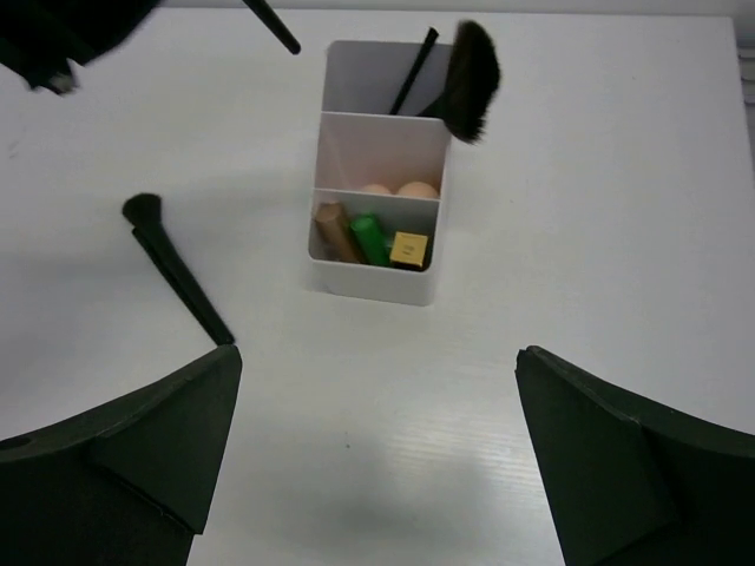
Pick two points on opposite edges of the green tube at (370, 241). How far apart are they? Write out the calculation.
Physical size ≈ 2.3 cm
Endpoints: (359, 247), (385, 234)
Size in the image = sqrt((385 - 359)^2 + (247 - 234)^2) = 29 px
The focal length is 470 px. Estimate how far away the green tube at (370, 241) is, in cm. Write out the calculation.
Distance from the camera = focal length * physical size / size in the image = 470 * 2.3 / 29 = 37.3 cm
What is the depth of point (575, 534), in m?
0.106
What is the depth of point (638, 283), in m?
0.377
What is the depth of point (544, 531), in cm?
31.9
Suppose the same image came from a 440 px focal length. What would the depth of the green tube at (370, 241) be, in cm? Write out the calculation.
Distance from the camera = focal length * physical size / size in the image = 440 * 2.3 / 29 = 34.9 cm
